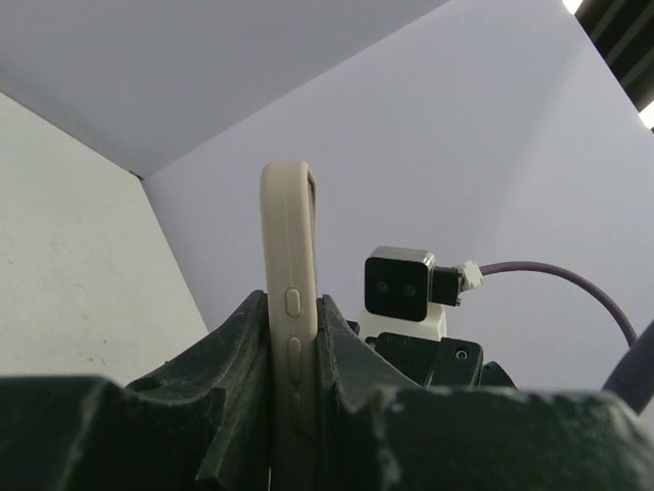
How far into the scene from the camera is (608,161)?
0.837 m

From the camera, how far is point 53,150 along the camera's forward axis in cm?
61.1

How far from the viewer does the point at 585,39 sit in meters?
0.890

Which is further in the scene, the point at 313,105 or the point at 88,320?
the point at 313,105

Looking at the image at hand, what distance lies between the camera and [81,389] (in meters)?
0.033

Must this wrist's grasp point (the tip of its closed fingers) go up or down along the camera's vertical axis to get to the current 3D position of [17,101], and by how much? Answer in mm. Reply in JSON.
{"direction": "up", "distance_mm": 228}

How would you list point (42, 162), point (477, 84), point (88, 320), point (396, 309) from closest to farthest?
point (396, 309), point (88, 320), point (42, 162), point (477, 84)

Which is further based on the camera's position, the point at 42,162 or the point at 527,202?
the point at 527,202

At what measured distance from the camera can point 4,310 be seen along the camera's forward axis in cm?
37.5

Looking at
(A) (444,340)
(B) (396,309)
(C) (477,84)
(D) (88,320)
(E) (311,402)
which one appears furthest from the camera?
(C) (477,84)

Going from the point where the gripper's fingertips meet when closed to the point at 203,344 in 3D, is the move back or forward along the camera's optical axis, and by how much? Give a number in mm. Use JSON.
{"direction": "back", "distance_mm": 53}

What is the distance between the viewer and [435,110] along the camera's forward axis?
0.891 metres

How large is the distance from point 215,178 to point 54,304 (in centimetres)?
52.0

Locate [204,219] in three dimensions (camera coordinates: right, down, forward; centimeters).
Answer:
(-25.1, -5.3, 90.1)

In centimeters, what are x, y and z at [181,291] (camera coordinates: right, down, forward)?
(-26.1, 8.1, 77.9)

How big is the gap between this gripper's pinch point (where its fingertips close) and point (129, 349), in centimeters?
45.8

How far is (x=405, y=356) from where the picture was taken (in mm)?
255

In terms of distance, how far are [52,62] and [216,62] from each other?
0.251m

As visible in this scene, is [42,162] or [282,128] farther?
[282,128]

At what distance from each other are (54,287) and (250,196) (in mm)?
485

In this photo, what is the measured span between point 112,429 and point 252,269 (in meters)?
0.837

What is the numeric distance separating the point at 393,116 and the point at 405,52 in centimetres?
14.4

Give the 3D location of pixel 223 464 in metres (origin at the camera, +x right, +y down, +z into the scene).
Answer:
(-0.015, 0.032, 0.062)

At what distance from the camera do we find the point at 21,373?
0.357 m

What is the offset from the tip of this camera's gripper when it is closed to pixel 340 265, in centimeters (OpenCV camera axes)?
(3.7, 1.9, 69.5)

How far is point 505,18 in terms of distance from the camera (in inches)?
35.98

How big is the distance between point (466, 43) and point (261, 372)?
0.974m
